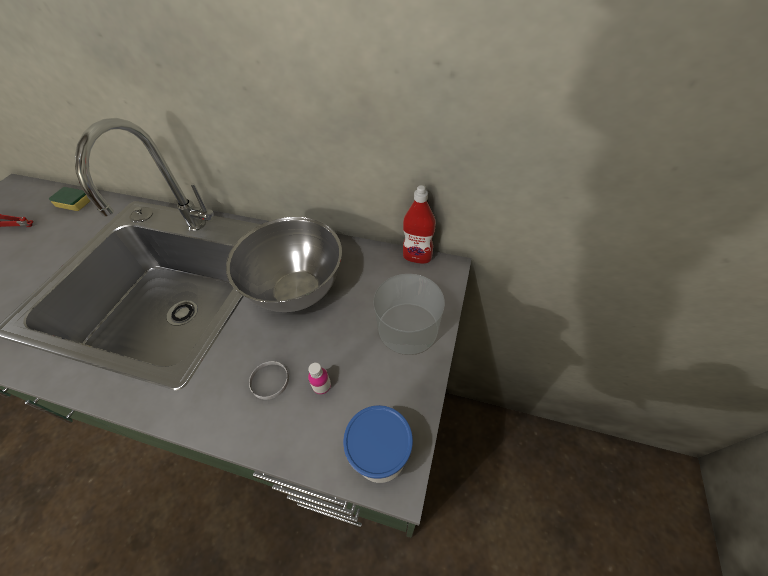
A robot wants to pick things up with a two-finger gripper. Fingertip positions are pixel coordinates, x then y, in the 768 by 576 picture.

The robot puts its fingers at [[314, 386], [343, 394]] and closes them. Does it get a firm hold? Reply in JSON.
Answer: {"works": false, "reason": "slips"}

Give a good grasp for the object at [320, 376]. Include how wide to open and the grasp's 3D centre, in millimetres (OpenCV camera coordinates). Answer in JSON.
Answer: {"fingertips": [[299, 372], [336, 380]], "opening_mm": 77, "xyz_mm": [-131, 174, 726]}

